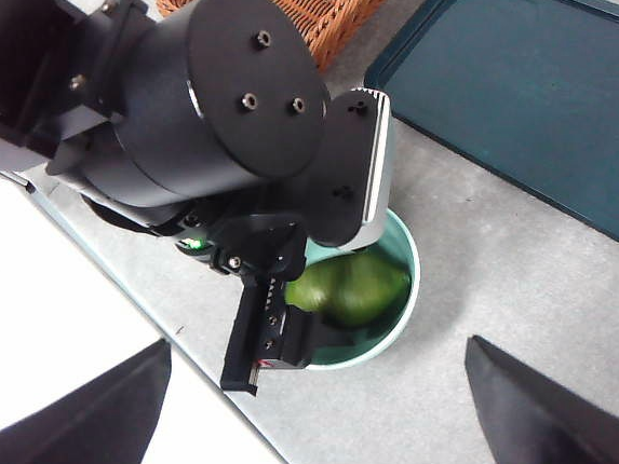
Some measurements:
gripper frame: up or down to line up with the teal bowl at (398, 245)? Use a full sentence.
To aim directly at the teal bowl at (398, 245), the end effector must shift, in its own frame, down.
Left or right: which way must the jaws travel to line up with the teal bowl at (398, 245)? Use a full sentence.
In the photo, the teal bowl at (398, 245) is found to the right of the gripper.
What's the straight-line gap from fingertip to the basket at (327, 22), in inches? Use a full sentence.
From the end effector fingertips to the basket at (327, 22) it is 12.6 inches.
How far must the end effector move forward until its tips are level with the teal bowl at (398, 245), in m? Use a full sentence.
The forward distance from the fingertips along the tool axis to the teal bowl at (398, 245) is 0.194 metres.
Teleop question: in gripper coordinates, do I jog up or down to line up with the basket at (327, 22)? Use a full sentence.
In the gripper frame, pointing straight at the basket at (327, 22) requires the gripper to move up.
